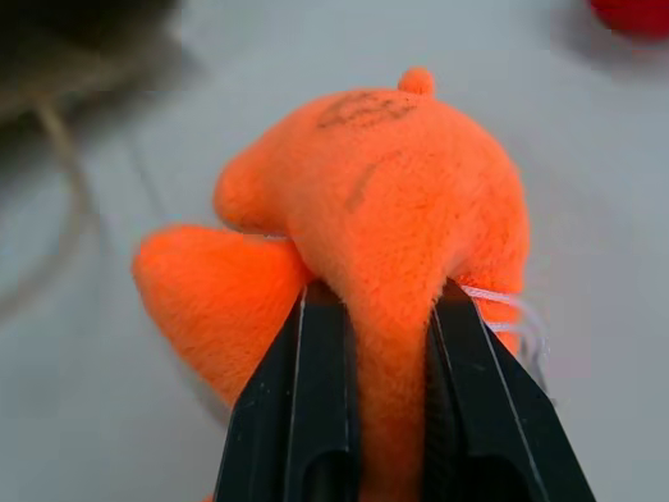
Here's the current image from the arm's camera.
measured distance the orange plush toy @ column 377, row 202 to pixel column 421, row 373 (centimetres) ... 3.0
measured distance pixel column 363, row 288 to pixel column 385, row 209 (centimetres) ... 1.6
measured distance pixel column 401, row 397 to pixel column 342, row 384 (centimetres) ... 1.2
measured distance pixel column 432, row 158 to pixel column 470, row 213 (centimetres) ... 1.2
